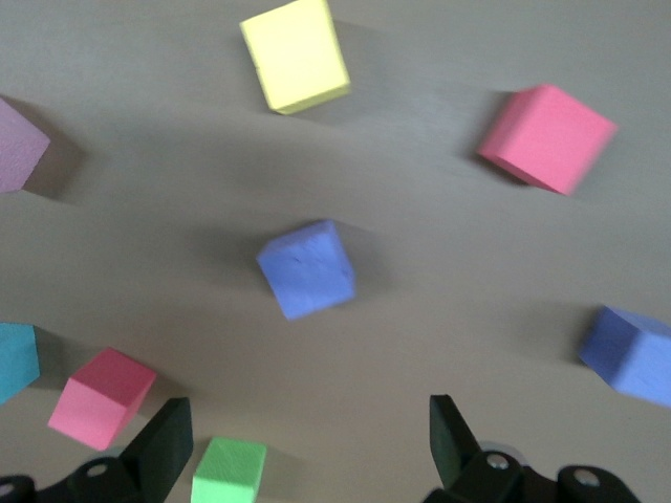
### Which way should the pink cube @ (546, 138) slide to reach the nearer side edge of the photo, right or left?
Right.

### If you listed the objects in the order a Hebrew reader scans a line, which comes first, the light blue block @ (19, 367) or the pink cube @ (546, 138)?
The pink cube.

